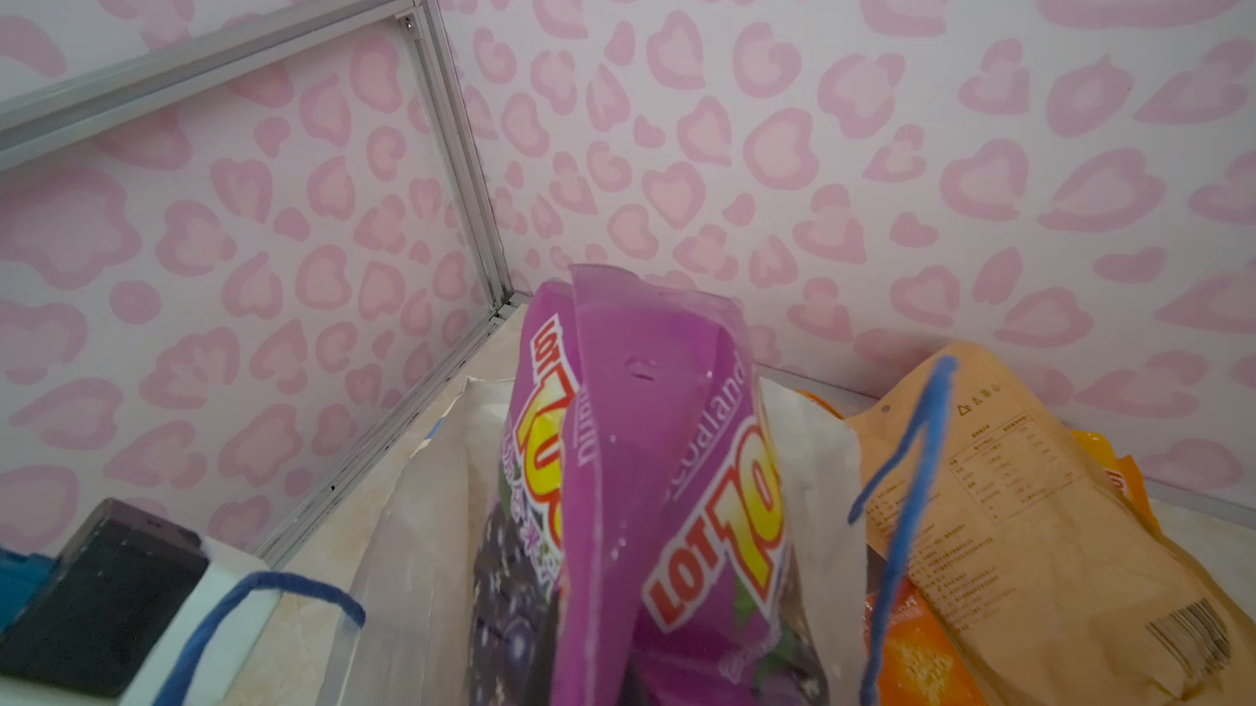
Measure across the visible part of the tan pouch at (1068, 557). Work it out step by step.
Actual span ≈ 14.2 cm
Endpoints: (959, 646), (1131, 507)
Span in pixels = √((1131 - 959)² + (646 - 507)²) = 221 px
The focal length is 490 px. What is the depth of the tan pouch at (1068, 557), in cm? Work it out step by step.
Distance = focal length × actual span / span in pixels = 490 × 14.2 / 221 = 31.5 cm
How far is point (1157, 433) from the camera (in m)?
0.437
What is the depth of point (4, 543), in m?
0.388
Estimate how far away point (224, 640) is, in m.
0.122
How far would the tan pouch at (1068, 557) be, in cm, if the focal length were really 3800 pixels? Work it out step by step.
Distance = focal length × actual span / span in pixels = 3800 × 14.2 / 221 = 244.2 cm
